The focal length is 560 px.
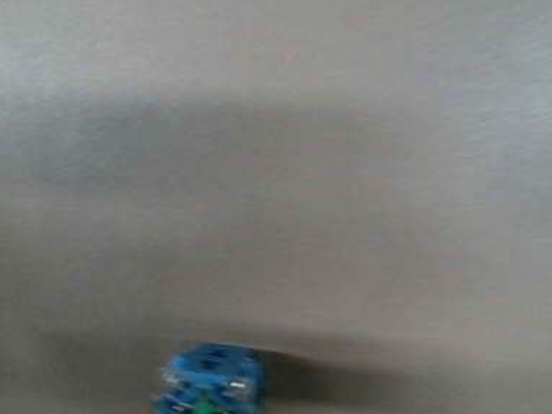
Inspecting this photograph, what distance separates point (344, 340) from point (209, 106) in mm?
98

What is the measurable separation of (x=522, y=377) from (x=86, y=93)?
7.39 inches

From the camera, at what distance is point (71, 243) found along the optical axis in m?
0.219

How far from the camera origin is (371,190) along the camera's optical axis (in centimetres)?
19.5

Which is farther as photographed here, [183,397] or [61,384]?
[61,384]

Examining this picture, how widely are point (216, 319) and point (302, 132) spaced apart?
0.077 m

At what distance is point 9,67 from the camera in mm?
213

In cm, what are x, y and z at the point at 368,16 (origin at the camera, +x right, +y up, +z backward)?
(3.0, 6.3, -18.7)

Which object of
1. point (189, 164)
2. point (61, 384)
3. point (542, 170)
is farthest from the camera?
point (61, 384)

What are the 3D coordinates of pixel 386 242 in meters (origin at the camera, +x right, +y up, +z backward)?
(0.039, -0.013, -0.196)

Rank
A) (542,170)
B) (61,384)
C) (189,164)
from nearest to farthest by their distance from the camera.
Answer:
(542,170), (189,164), (61,384)

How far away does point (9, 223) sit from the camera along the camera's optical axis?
8.76 inches

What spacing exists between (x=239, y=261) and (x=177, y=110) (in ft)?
0.193

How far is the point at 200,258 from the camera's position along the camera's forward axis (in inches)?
8.26

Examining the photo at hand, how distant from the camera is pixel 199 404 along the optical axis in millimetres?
189

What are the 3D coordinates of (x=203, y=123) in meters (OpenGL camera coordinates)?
(-0.026, 0.030, -0.202)

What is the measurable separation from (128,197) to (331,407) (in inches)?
4.34

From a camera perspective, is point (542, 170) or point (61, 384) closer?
point (542, 170)

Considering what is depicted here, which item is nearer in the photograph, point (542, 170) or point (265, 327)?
point (542, 170)

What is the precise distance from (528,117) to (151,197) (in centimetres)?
13.4

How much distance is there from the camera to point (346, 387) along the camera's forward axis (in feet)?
0.677

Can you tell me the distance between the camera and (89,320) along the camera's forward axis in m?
0.222

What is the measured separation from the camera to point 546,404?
19.3 centimetres
